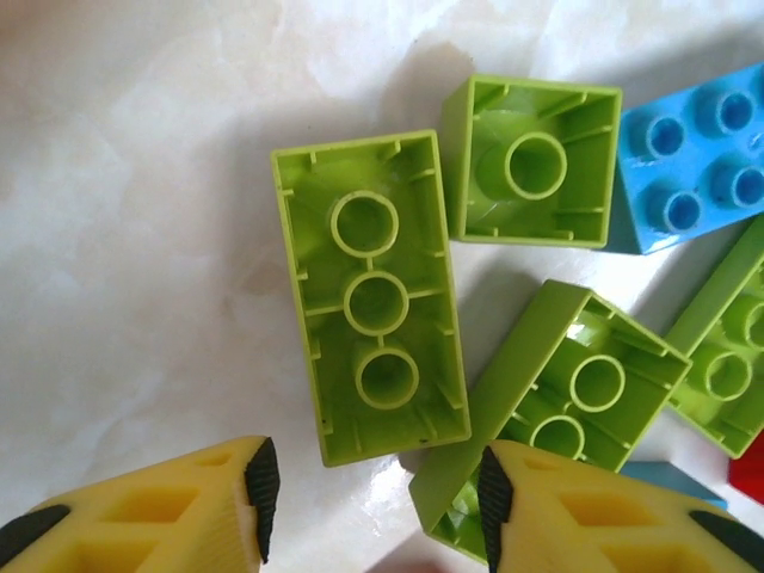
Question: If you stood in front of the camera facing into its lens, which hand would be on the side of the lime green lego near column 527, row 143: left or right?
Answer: left

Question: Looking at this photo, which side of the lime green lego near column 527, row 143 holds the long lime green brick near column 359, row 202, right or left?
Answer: left

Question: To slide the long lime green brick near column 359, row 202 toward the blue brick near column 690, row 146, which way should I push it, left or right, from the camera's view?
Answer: right

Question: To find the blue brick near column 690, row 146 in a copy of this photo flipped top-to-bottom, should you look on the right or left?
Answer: right

